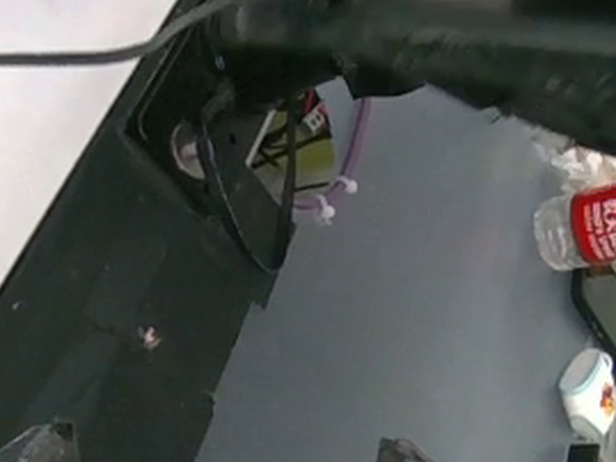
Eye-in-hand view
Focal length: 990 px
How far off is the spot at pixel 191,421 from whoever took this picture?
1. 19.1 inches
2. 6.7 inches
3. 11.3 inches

1

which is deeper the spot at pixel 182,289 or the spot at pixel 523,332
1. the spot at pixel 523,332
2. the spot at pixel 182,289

1

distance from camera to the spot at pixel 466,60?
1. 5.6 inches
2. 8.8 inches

1

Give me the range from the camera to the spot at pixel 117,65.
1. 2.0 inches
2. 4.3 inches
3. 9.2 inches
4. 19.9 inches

4

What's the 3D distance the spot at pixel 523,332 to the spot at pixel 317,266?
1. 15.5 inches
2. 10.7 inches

2

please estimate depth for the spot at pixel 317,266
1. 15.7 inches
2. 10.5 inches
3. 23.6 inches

3

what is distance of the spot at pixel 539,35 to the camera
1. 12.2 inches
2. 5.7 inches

2

